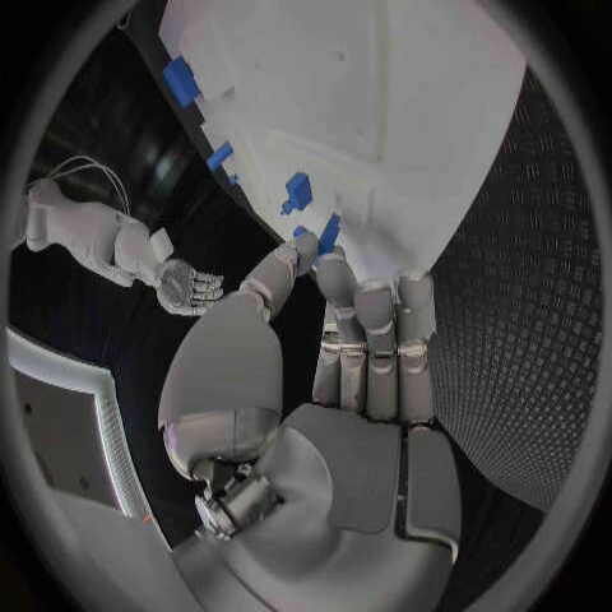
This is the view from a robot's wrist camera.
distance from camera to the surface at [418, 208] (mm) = 77
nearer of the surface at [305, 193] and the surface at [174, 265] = surface at [305, 193]
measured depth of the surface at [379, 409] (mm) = 81
